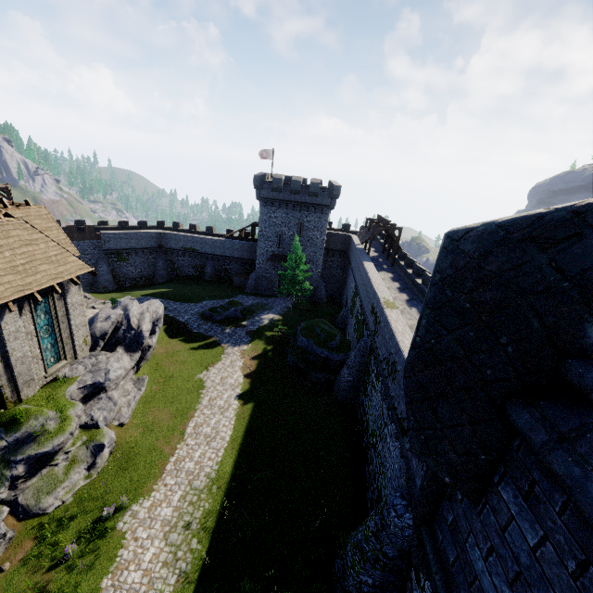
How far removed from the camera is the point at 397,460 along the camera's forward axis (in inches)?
539

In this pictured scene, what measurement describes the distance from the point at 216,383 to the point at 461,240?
25.9 metres

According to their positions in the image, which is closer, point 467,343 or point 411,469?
point 467,343

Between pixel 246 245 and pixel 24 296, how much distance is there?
3351cm

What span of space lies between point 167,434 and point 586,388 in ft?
74.6

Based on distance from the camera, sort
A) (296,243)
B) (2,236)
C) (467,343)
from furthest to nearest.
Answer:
(296,243) → (2,236) → (467,343)

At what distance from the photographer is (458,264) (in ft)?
6.30

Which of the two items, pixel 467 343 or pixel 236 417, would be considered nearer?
pixel 467 343

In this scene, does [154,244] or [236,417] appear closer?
[236,417]

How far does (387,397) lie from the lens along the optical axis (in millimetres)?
15297

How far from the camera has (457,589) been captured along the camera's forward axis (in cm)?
217

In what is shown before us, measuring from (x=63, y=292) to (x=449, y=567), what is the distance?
21642 millimetres

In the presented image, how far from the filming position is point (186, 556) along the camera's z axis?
1387 centimetres

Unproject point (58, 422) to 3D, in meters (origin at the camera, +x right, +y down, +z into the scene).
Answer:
(-12.48, 6.59, 15.57)

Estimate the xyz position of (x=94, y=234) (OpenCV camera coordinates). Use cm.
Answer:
(-2918, -892, 4294)

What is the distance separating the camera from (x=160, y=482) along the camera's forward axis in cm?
1691

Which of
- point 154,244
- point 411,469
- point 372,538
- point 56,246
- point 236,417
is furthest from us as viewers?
point 154,244

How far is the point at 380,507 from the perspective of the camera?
12.4 metres

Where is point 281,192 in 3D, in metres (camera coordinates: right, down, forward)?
(-2.08, -14.15, 40.25)

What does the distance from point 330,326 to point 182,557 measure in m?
23.0

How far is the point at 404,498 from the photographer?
11906mm

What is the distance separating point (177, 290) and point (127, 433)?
88.5 ft

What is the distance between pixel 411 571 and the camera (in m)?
10.7
